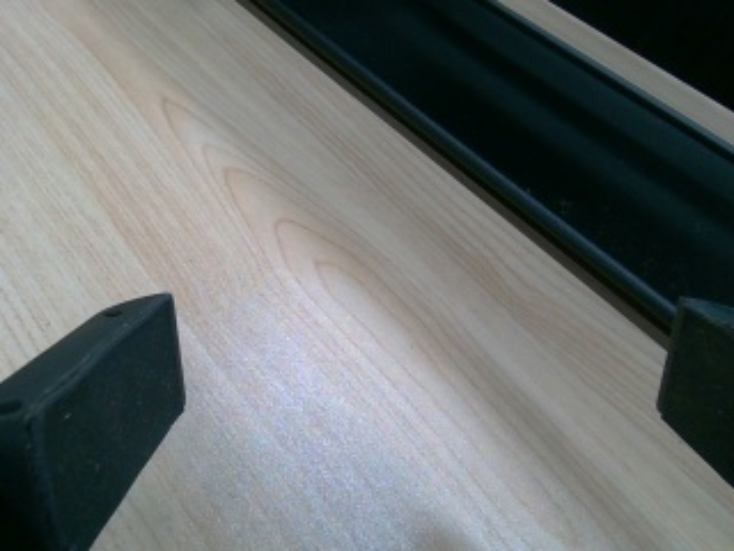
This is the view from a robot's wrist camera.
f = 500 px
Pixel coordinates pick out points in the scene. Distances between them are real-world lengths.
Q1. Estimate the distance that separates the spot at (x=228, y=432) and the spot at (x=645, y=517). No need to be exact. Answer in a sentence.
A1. The vector from the spot at (x=228, y=432) to the spot at (x=645, y=517) has a length of 144 mm.

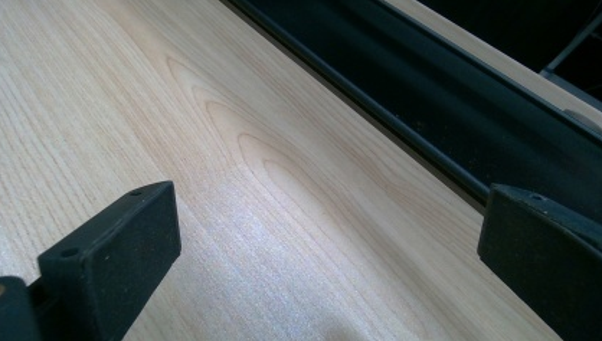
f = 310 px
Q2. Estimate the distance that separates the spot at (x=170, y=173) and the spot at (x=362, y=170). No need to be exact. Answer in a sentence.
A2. The vector from the spot at (x=170, y=173) to the spot at (x=362, y=170) has a length of 128 mm.

